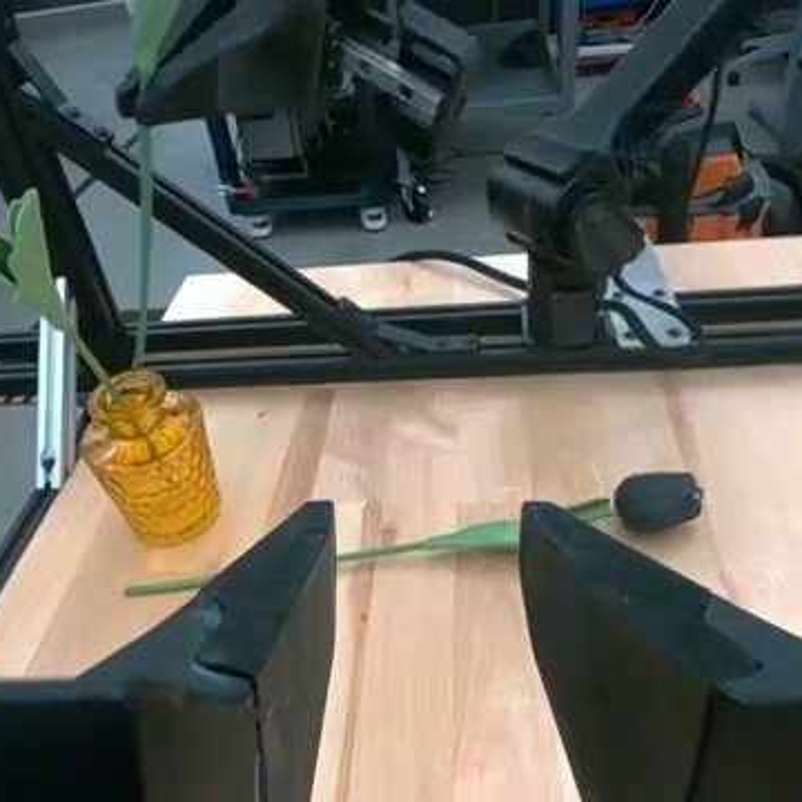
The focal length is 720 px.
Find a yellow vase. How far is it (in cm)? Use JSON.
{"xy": [145, 435], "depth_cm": 41.4}
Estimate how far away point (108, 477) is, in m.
0.414
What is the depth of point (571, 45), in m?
2.554
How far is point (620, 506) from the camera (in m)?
0.405
